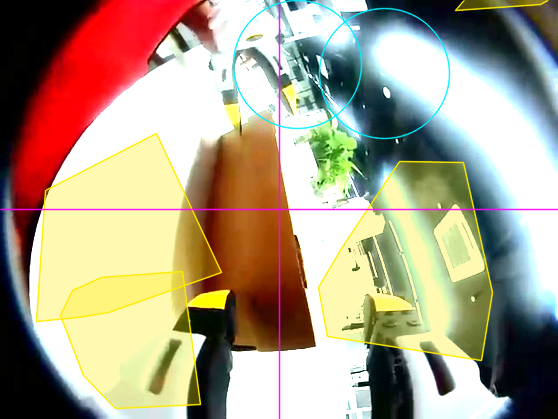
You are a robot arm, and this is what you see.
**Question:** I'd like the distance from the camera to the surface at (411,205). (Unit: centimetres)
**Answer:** 305.8

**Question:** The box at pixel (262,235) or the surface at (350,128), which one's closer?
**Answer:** box at pixel (262,235)

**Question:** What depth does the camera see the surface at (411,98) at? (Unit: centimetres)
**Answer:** 189.9

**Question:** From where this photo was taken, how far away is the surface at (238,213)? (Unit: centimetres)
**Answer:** 17.0

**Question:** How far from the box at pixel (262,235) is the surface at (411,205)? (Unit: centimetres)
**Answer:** 372.5

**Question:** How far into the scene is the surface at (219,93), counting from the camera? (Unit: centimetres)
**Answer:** 19.7

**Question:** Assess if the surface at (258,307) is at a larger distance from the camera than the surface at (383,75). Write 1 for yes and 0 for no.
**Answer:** 0

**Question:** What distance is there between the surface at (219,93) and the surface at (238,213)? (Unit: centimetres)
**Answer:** 17.2

